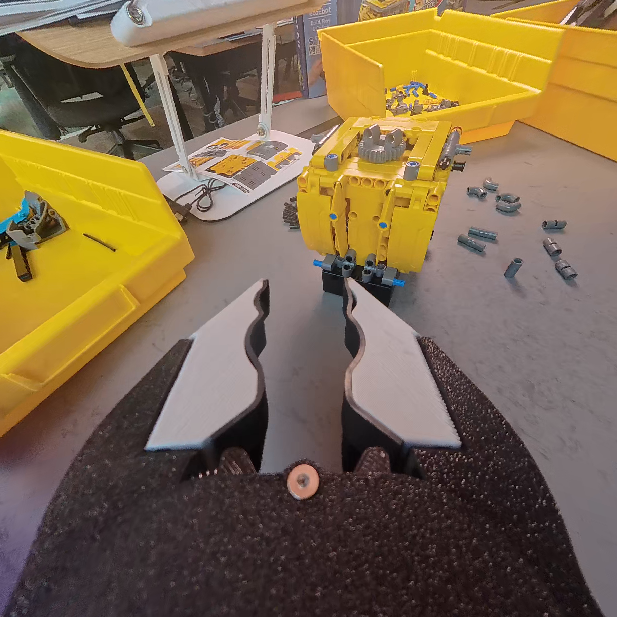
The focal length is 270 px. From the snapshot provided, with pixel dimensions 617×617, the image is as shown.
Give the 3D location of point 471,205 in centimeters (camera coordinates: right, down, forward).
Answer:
(17.6, -11.0, 29.0)

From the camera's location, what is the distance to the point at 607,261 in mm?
225

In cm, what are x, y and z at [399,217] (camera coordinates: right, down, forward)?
(5.4, -5.4, 16.0)

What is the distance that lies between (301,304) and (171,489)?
0.185 meters

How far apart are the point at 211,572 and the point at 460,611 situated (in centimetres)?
3.6

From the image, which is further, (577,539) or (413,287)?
(413,287)

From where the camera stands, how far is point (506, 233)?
0.259 meters

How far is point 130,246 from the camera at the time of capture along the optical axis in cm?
28.4

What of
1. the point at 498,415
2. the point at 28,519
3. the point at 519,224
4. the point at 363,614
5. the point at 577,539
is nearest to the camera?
the point at 363,614

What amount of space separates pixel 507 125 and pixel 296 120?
33.2 cm

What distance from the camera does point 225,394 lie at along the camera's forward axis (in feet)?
0.243

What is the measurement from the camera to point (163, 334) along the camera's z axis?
228 millimetres

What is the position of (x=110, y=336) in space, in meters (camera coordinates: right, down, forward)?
(-0.155, 0.022, 0.214)

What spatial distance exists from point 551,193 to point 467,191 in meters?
0.084

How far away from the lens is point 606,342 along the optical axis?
183 mm

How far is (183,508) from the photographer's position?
1.89 inches

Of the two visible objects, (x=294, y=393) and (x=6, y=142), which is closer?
(x=294, y=393)

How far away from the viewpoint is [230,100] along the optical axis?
2.208 m

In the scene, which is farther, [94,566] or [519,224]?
[519,224]

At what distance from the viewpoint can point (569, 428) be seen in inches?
6.08

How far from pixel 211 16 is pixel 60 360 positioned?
303 mm

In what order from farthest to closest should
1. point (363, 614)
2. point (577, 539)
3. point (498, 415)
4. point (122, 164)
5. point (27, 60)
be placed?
point (27, 60) → point (122, 164) → point (577, 539) → point (498, 415) → point (363, 614)

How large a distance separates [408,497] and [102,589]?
0.164 feet
